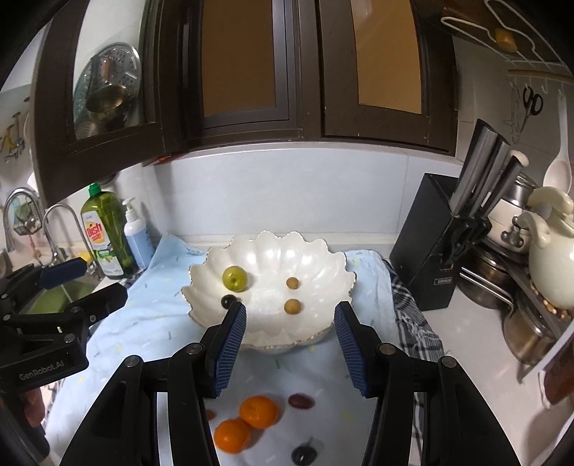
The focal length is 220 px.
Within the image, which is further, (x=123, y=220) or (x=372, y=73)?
(x=123, y=220)

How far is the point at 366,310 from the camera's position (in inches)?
14.09

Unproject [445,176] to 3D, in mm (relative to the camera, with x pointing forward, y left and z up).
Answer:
(294, -264, 119)

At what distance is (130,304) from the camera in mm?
367

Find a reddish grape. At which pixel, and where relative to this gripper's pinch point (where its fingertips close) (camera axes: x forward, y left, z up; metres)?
[301, 400], offset (0.094, -0.012, -0.153)

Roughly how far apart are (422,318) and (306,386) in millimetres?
227

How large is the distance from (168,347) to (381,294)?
384mm

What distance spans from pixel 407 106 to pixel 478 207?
0.325 metres

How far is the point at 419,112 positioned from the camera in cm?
39.4

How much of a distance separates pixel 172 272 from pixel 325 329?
0.384 m

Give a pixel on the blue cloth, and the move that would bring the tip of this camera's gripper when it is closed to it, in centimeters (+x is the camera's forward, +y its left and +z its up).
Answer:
[150,322], offset (20.3, 25.9, -10.4)

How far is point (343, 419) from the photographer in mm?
200

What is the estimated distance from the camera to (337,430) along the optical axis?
18.9cm

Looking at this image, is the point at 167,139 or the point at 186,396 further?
the point at 167,139

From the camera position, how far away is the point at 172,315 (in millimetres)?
351

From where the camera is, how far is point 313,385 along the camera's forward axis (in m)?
0.248

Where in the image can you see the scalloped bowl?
(323,258)

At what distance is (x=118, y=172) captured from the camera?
1.344ft

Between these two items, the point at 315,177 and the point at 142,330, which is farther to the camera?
the point at 315,177

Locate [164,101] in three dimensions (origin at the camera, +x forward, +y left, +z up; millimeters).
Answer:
(332, 261, 301)
